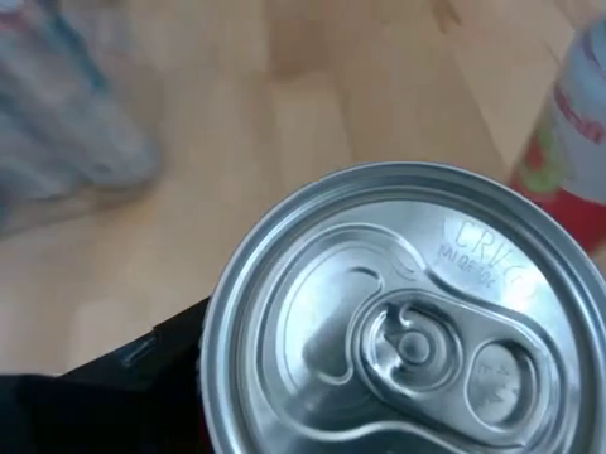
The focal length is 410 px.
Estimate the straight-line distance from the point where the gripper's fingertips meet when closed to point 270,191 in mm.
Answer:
177

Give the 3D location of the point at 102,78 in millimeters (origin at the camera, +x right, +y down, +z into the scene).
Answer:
(-113, -84, 236)

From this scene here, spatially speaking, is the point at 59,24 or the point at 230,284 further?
the point at 59,24

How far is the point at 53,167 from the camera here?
0.888 feet

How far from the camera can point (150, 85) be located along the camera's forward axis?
0.344 metres

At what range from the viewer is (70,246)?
28.0cm

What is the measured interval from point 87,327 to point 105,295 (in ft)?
0.067

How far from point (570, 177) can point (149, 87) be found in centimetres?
31.2

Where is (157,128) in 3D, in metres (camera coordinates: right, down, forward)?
(-0.112, -0.076, 0.320)

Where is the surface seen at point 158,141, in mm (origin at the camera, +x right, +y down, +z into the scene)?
(-106, -63, 307)

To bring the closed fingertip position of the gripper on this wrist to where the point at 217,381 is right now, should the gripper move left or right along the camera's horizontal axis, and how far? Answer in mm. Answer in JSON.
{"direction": "left", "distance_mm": 29}

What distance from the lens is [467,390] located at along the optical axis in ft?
0.202

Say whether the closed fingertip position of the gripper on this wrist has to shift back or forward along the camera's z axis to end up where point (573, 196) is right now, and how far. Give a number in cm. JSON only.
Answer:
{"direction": "forward", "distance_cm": 7.0}

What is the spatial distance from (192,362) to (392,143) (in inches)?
9.38

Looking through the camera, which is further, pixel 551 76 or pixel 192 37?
pixel 192 37

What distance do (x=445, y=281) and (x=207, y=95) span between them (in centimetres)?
30.1

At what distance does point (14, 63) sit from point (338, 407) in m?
0.222

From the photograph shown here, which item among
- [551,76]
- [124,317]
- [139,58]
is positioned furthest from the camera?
[139,58]

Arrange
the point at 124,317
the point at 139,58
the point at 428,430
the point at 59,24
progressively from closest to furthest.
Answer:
the point at 428,430 < the point at 59,24 < the point at 124,317 < the point at 139,58

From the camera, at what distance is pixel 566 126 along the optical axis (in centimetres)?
16.2

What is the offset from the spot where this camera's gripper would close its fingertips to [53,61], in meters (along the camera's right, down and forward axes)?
(-0.137, -0.102, 0.097)

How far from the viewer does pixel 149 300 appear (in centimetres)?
25.1

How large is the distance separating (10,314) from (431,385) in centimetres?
28.5

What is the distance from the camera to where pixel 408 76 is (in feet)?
1.009

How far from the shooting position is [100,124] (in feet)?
0.795

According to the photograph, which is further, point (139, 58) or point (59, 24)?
point (139, 58)

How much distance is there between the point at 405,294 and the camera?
6.9cm
